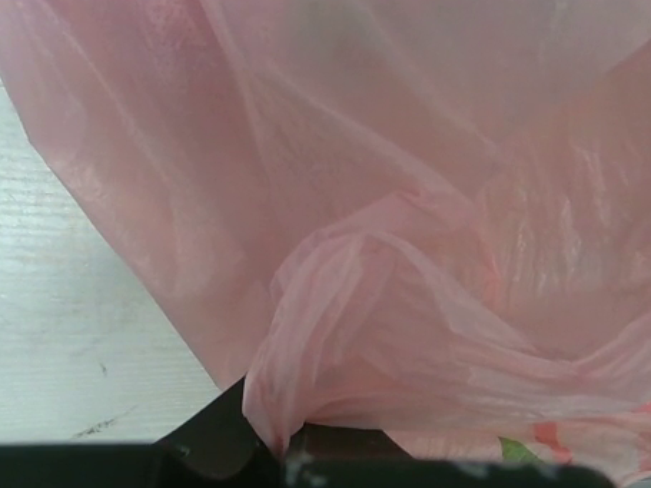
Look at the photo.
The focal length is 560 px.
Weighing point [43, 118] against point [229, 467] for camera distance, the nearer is point [229, 467].
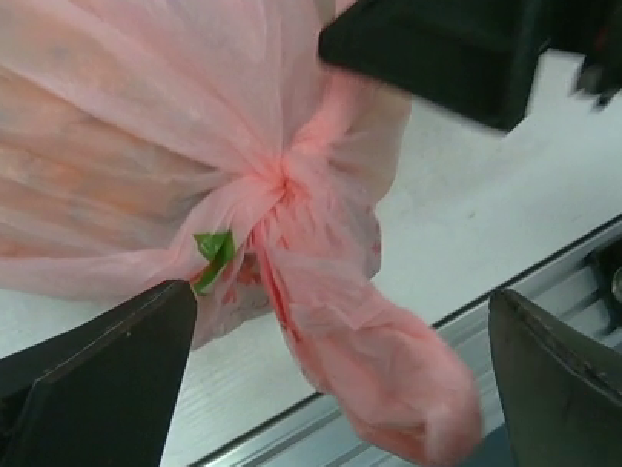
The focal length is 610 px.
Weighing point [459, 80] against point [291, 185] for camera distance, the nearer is point [459, 80].
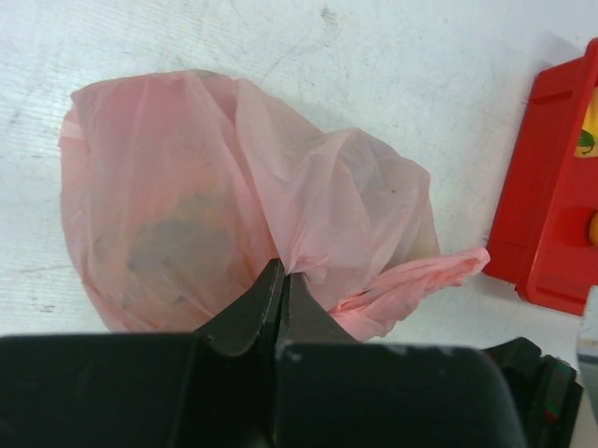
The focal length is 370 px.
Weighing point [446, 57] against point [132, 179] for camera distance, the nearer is point [132, 179].
